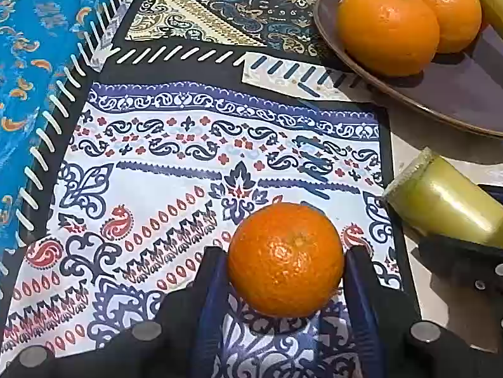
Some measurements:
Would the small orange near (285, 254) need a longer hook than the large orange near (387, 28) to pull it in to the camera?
no
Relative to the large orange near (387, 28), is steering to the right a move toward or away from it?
toward
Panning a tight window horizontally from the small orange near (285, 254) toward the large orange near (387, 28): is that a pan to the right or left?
right
